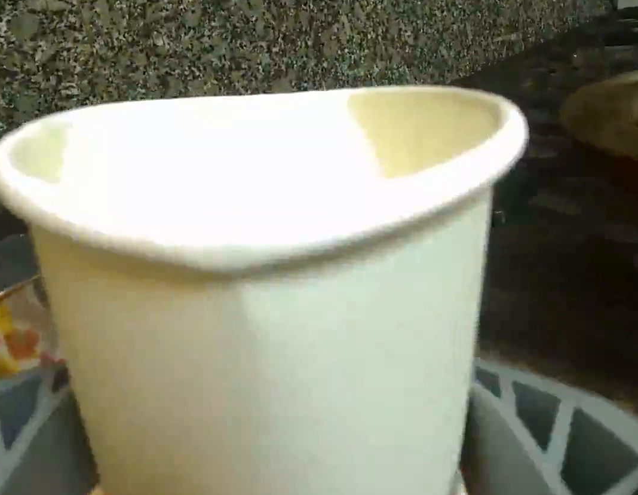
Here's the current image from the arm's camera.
How far away does the spot at pixel <129, 23> sit from the point where this was shot? [centimeters] Digits only.
Answer: 47.4
how much deeper in the frame is the spot at pixel <532, 180> than the spot at pixel <7, 308>
[centimeters] Digits only.
Answer: 20.0
Distance, the spot at pixel <7, 308> to the spot at pixel <129, 23>? [centimeters] Digits only.
Answer: 36.1
distance camera the spot at pixel <504, 192>
[centimeters] Digits only.
Answer: 38.1
What is the distance between the spot at pixel <504, 192> and the spot at pixel <568, 78>, measured point to point? [centimeters] Digits only.
Answer: 31.1
